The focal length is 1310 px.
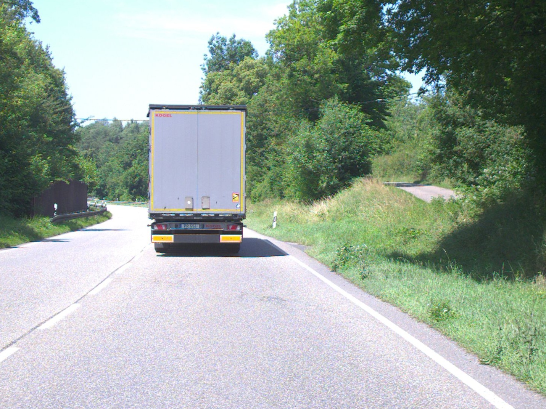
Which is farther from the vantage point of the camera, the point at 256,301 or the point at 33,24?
the point at 33,24

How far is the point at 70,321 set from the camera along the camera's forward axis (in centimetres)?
1634

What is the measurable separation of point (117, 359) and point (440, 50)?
17567 millimetres

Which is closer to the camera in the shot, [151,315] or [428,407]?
[428,407]

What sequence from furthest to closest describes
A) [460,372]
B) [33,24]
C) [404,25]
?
[33,24]
[404,25]
[460,372]

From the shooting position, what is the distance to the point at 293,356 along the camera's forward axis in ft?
41.5

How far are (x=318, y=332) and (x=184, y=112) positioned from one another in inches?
734

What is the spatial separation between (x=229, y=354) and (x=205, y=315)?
4.55 m

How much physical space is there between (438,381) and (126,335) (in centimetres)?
474

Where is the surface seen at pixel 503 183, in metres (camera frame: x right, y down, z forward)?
(6.83, -0.63, 39.07)

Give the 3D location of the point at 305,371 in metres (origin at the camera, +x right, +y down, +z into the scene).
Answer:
(0.29, 1.47, 11.62)

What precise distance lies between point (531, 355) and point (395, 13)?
58.5ft

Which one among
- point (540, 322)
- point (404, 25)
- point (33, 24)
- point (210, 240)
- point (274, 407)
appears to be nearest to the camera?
point (274, 407)

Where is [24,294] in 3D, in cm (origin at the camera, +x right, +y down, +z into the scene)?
(-395, 143, 2070)

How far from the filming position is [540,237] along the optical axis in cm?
2571

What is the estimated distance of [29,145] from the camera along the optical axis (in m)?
67.7

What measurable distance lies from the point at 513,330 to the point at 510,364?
1841mm

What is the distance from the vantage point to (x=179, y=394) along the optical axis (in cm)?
1028

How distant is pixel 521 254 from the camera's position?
26.0 meters

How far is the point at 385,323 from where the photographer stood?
16.3 metres

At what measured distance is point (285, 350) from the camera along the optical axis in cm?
1329

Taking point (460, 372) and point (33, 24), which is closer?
point (460, 372)

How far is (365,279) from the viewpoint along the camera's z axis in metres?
24.1
